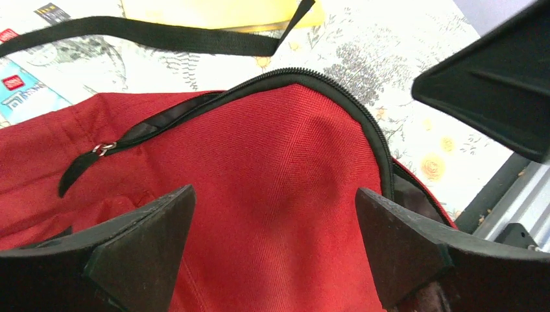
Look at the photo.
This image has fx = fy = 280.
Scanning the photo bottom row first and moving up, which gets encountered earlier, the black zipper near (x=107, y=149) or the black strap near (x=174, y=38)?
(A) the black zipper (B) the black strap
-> (A) the black zipper
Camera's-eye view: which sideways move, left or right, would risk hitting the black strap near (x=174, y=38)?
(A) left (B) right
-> (A) left
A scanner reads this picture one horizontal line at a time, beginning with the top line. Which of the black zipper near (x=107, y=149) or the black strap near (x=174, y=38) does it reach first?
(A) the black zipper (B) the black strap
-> (B) the black strap
